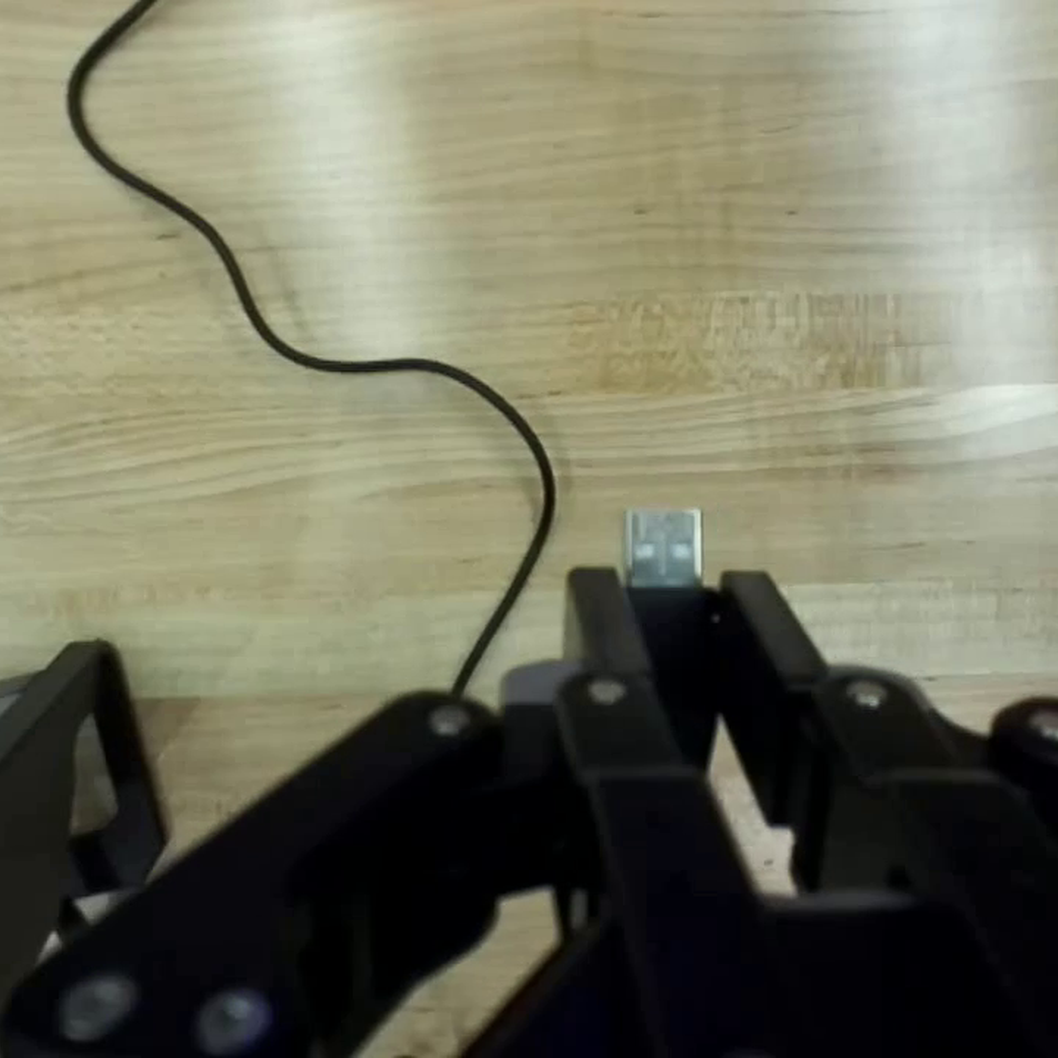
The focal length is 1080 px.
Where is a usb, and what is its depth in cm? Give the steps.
Pixel: (664, 545)
Endpoints: (623, 548), (701, 548)
Size in the image = 701 - 623 = 78 px
Actual size ≈ 1.2 cm
Depth = focal length * actual size / size in the image = 1080 * 1.2 / 78 = 16.6 cm
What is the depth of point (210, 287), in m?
0.285
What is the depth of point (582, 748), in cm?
11.3
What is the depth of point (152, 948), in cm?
8.5
